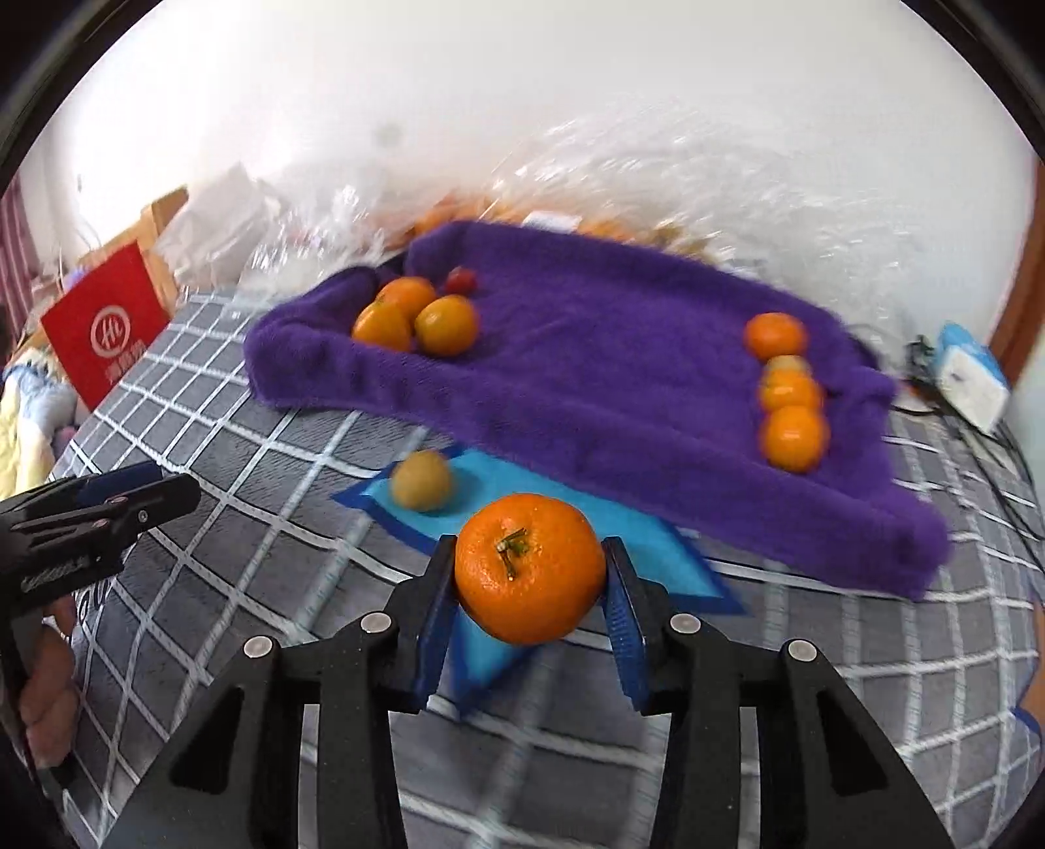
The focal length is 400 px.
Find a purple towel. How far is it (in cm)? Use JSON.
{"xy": [611, 375], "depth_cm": 21.2}
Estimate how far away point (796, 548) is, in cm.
13.4
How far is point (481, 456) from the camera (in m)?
0.178
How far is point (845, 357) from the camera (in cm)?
20.0
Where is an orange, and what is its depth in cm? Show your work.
Location: (528, 561)
Opposite edges: (456, 583), (603, 553)
Size in pixels = sqrt((603 - 456)**2 + (583 - 553)**2) = 150 px
Actual size ~ 3.8 cm
Depth = focal length * actual size / size in pixels = 400 * 3.8 / 150 = 10.1 cm
